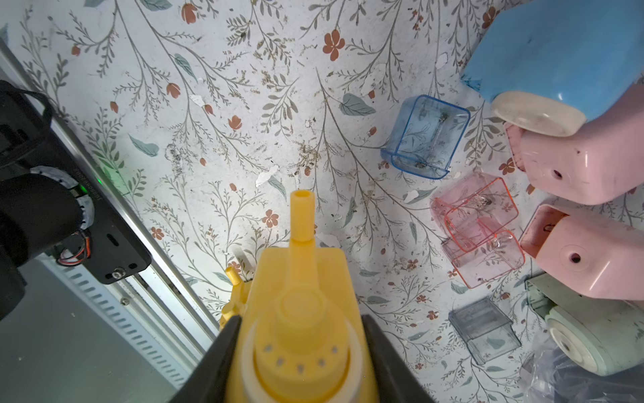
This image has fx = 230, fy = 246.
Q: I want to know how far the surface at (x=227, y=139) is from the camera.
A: 0.214m.
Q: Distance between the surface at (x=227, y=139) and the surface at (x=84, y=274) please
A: 0.242m.
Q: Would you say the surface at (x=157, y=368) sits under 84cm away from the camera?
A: Yes.
